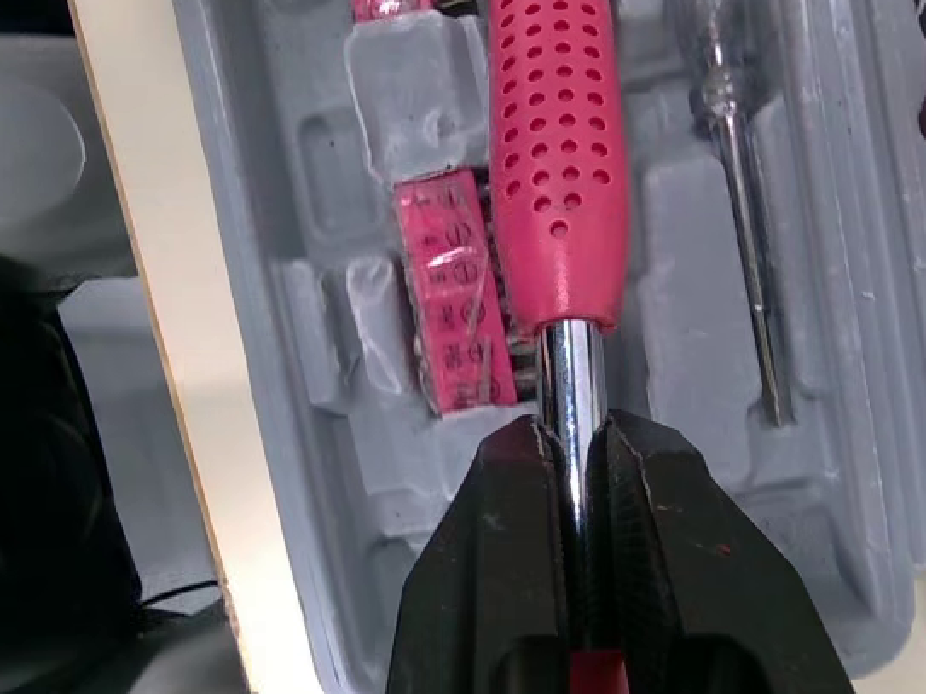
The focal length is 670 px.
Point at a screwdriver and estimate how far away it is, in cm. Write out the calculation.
Position in the image: (558, 145)
Endpoints: (513, 311), (620, 306)
Size in the image = sqrt((620 - 513)**2 + (311 - 306)**2) = 107 px
True size ~ 1.7 cm
Distance from the camera = focal length * true size / size in the image = 670 * 1.7 / 107 = 10.6 cm
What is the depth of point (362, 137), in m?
0.137
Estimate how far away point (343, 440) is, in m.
0.141
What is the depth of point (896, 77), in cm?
11.4
